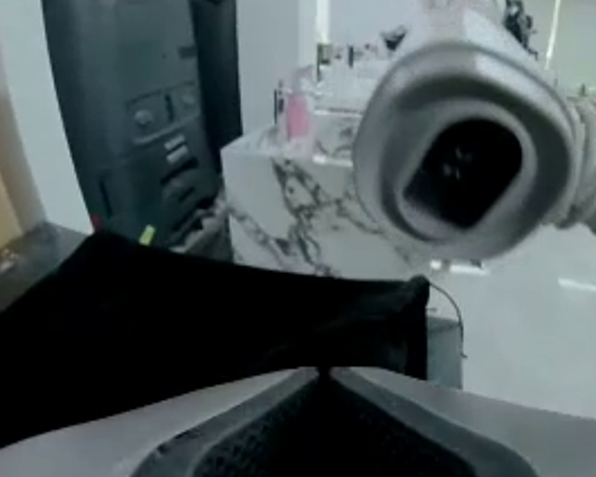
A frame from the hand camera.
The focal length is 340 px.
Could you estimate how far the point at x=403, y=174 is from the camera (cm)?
9 cm

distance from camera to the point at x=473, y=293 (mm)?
1557 mm

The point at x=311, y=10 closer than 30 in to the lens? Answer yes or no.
no

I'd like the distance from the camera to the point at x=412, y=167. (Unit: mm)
93 mm

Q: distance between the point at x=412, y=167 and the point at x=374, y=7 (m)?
5.18 m

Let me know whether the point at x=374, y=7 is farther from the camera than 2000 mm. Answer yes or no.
yes

